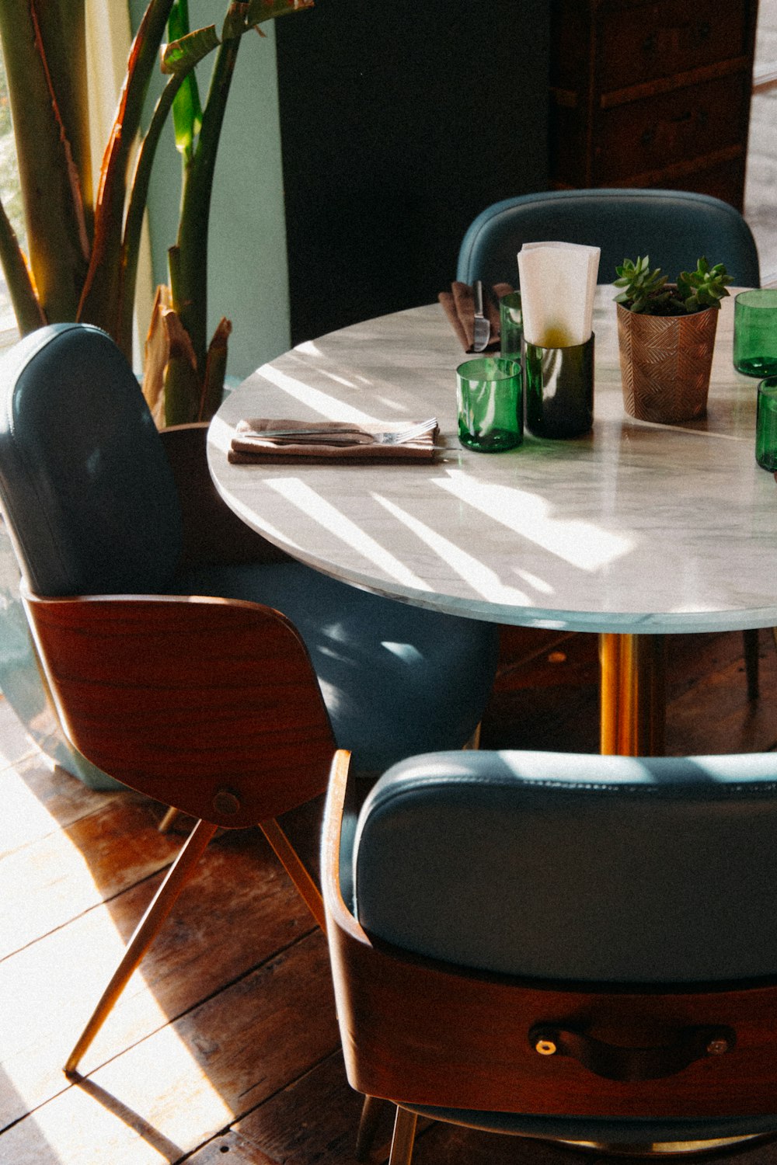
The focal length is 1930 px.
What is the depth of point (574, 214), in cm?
274.3
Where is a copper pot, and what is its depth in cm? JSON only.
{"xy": [667, 363], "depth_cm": 216.1}
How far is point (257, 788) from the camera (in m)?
2.137
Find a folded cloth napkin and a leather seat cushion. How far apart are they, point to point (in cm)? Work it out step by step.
Folded cloth napkin: at (318, 445), depth ≈ 217.3 cm
Leather seat cushion: at (373, 659), depth ≈ 227.4 cm
Difference in the image plane ≈ 25.1 cm
Depth difference = 227.4 − 217.3 = 10.1 cm
Straight-line distance = √(difference in the image plane² + depth difference²) = √(25.1² + 10.1²) = 27.1 cm
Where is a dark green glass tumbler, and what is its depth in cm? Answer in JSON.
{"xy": [559, 389], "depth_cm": 216.4}
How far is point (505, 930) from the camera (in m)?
1.585
